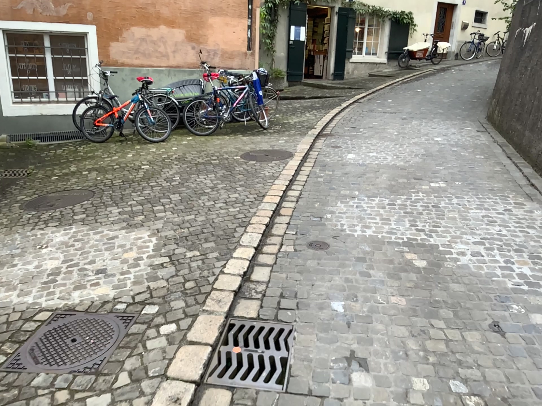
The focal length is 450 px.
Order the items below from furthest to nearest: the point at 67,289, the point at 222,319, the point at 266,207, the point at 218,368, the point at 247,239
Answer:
the point at 266,207 > the point at 247,239 > the point at 67,289 > the point at 222,319 > the point at 218,368

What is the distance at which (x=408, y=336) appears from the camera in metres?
2.40

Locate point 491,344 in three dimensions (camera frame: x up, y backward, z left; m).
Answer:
(-0.73, -2.35, -1.16)

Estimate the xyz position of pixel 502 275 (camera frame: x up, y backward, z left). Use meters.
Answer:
(-0.48, -3.02, -1.56)

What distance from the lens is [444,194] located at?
4.48 m

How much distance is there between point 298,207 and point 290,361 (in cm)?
210

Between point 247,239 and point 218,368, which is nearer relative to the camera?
point 218,368

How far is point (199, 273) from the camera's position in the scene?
2.96m

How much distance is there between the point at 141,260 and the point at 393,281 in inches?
67.7

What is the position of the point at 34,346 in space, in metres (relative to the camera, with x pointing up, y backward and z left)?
(-0.74, -2.32, 1.19)

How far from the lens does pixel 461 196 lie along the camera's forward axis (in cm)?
443

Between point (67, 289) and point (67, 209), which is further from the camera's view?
point (67, 209)

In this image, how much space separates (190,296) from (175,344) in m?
0.45

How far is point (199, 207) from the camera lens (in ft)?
13.7

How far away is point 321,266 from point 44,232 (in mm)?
2323

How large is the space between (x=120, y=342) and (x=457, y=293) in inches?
78.0

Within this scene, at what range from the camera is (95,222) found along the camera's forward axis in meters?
3.94

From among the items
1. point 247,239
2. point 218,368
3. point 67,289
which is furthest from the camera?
point 247,239

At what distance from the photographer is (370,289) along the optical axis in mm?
2838

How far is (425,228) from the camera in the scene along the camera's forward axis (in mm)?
3725

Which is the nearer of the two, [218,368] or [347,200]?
[218,368]

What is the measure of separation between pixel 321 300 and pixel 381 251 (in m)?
0.82

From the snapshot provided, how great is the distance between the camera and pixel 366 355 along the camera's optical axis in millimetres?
2262
